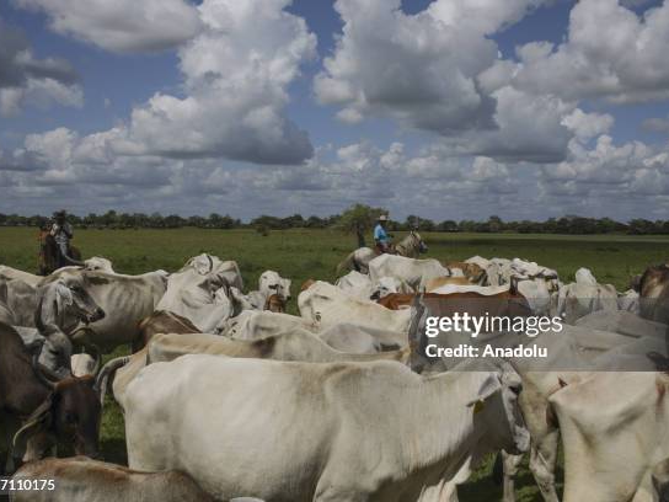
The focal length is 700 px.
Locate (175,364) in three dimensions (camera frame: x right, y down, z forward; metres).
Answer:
(-1.29, 0.92, 5.73)

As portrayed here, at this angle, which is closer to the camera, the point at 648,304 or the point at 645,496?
the point at 645,496

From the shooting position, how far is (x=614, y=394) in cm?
537

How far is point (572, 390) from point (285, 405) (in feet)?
7.52

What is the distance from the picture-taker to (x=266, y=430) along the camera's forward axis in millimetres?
5139

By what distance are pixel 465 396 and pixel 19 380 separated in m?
3.97

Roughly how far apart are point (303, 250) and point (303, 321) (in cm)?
3955

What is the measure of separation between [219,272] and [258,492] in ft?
32.3

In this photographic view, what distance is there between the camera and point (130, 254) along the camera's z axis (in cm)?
4055

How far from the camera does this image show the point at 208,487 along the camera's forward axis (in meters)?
5.23

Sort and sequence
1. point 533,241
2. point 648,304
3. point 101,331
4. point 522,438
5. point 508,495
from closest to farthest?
point 522,438 → point 508,495 → point 648,304 → point 101,331 → point 533,241

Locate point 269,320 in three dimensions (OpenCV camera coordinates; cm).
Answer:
(-85, 91, 925)

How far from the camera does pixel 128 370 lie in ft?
24.2

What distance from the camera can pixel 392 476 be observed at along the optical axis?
522 centimetres

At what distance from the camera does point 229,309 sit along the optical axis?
37.2ft

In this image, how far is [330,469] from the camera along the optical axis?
5118 millimetres

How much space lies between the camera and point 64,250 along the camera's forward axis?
16689 millimetres

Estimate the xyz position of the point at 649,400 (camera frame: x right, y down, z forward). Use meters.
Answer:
(2.35, 1.11, 5.22)

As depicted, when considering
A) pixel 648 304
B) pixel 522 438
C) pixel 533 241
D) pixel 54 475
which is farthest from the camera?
pixel 533 241

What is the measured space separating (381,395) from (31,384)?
128 inches

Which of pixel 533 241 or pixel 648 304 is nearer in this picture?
pixel 648 304

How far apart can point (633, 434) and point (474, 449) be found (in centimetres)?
125

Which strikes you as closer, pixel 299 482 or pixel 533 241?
pixel 299 482
